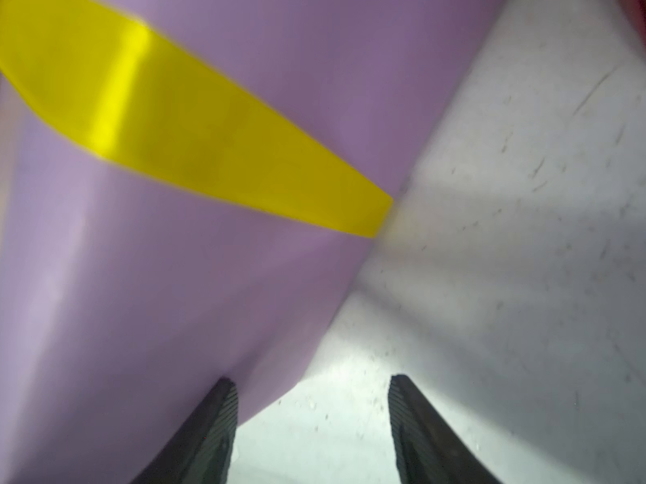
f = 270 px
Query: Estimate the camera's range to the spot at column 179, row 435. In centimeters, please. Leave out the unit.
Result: 6.7
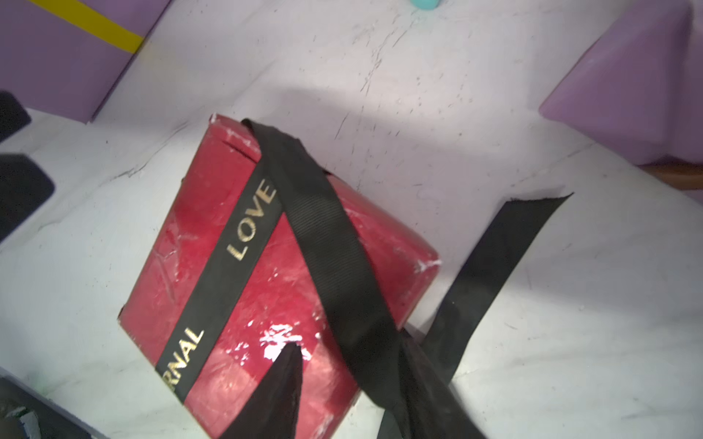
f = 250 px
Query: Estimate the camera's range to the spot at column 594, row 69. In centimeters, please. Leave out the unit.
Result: 11.0
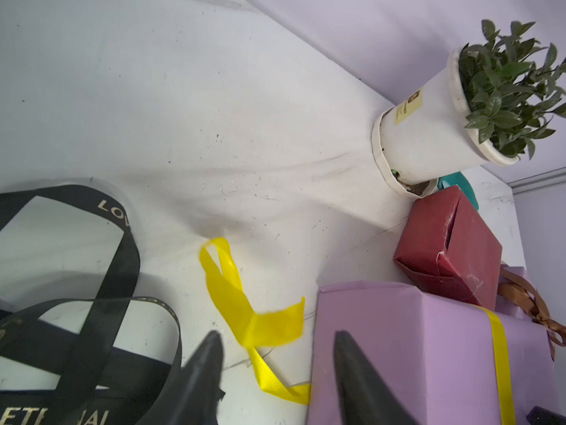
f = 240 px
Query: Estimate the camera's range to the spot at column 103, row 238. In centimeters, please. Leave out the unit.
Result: 20.7
